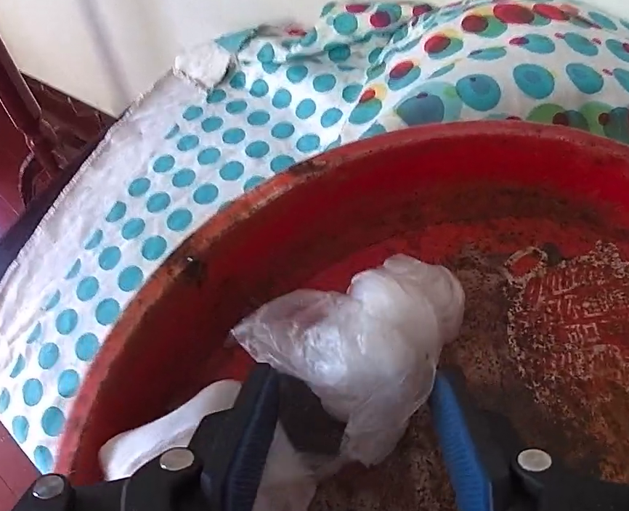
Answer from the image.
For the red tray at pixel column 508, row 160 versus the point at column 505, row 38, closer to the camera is the red tray at pixel column 508, row 160.
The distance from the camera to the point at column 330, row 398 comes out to 12.0 centimeters.
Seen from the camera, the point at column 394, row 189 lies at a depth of 17.5 centimeters.
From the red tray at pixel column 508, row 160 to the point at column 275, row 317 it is 11.7 centimeters.
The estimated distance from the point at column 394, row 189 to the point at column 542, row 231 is 7.2 centimeters.
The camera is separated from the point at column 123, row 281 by 35.6 centimeters.
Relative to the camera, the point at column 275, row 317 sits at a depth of 13.2 centimeters.
